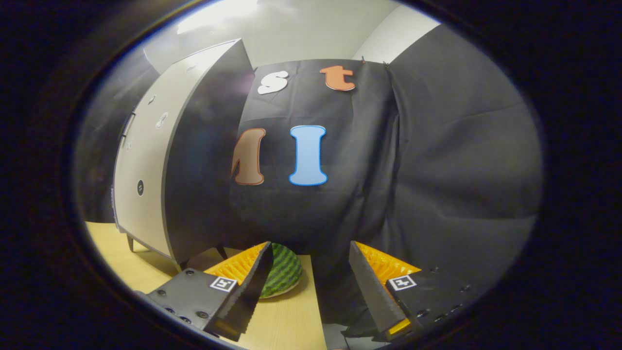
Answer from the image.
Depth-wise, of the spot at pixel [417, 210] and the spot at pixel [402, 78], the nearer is the spot at pixel [417, 210].
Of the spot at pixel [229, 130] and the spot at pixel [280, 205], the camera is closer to the spot at pixel [229, 130].
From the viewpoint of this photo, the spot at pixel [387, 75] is 673 millimeters away.
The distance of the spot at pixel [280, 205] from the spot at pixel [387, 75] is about 1035 millimeters.
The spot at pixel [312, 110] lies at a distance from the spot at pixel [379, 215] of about 647 millimeters.
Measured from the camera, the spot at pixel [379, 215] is 673 millimeters away.
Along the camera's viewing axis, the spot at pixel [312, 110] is 694 millimeters out.
